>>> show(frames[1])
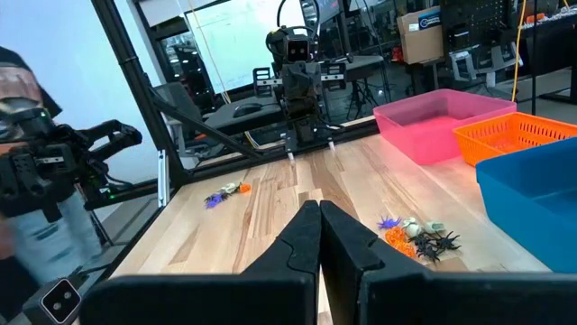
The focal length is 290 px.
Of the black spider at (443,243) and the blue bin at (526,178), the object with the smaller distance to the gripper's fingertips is the black spider.
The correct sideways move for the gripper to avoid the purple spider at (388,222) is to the left.
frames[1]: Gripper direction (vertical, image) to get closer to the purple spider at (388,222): down.
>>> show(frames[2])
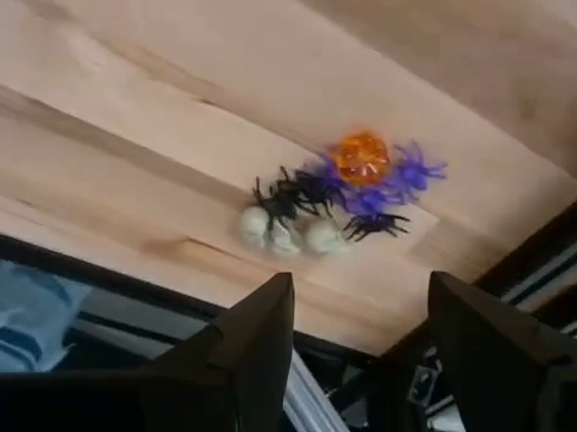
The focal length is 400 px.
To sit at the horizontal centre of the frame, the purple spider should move left.
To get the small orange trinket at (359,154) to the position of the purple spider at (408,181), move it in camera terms 0.9 inches right, 0.4 inches down and 0.5 inches forward.
